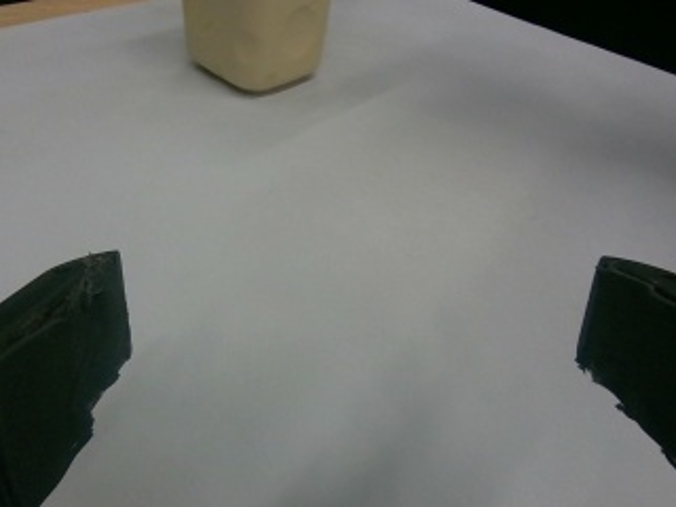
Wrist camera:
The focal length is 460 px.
Of point (220, 269) and the cup seen at (258, 43), is the latter farther from the camera?
(A) Yes
(B) No
A

Of point (320, 229) and point (391, 32), is the latter farther from the camera?
(A) Yes
(B) No
A

Of point (94, 267) and point (364, 208), is the latter farther from the camera?
(A) Yes
(B) No
A

Of point (594, 94) and point (383, 212), is the latter farther from the camera?
(A) Yes
(B) No
B

How far does the cup seen at (258, 43) sit from point (220, 269)?
(A) 6.5 inches
(B) 4.3 inches
A

Point (391, 32) from point (383, 212), distance?
(A) 1.2 inches
(B) 10.9 inches
(C) 5.2 inches
(D) 2.5 inches
B

